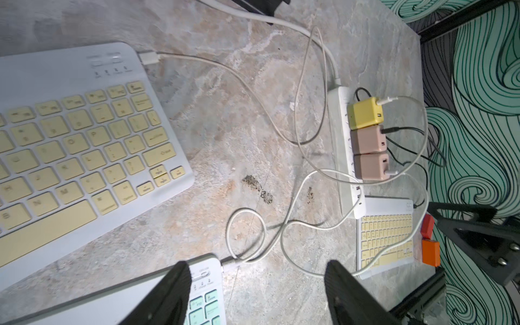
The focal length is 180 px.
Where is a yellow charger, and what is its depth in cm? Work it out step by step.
Location: (364, 112)
Opposite edges: (361, 100), (368, 126)
Apparent size = √((368 - 361)² + (126 - 100)²) = 27 px
Physical size ≈ 4.4 cm
Distance from the camera = focal length × physical size / apparent size = 180 × 4.4 / 27 = 29.3 cm
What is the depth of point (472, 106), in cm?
54.0
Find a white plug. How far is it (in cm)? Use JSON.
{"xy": [229, 263], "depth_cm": 22.5}
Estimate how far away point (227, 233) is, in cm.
22.9
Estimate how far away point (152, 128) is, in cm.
19.7
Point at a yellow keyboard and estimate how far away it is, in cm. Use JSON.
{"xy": [78, 145], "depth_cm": 16.6}
